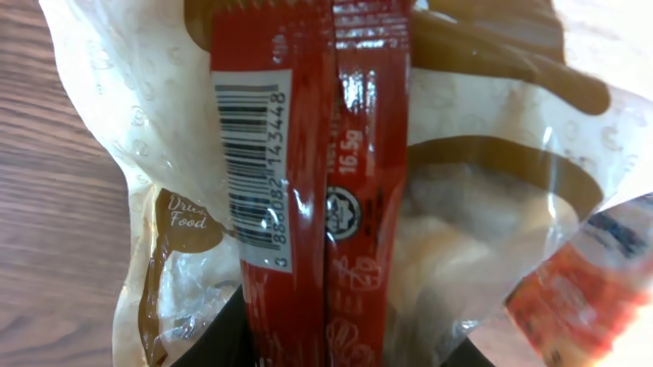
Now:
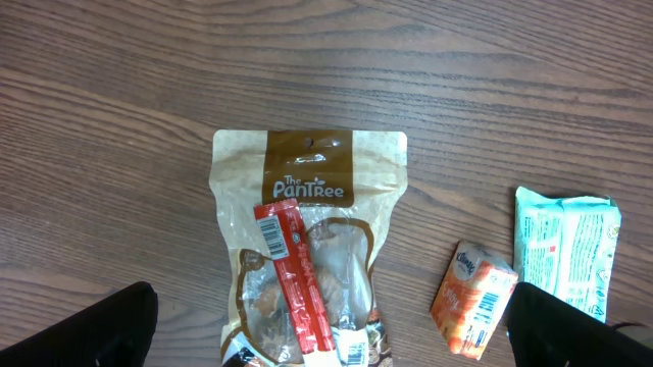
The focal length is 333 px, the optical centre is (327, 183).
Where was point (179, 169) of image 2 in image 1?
out of view
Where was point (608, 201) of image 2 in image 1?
out of view
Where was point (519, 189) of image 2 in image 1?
out of view
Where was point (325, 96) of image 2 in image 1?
out of view
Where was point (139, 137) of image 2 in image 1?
out of view
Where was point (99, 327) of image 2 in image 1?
on the gripper
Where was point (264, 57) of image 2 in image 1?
out of view
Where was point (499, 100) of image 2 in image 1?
out of view
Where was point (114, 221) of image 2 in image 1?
out of view
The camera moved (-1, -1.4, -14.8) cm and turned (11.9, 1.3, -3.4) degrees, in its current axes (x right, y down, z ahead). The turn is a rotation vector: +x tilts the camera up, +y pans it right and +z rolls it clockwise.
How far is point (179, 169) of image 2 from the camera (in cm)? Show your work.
Match in image 1: out of view, so can't triangulate
Depth ≈ 27.4 cm
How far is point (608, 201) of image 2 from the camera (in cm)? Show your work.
Match in image 1: out of view, so can't triangulate
Depth ≈ 26.2 cm
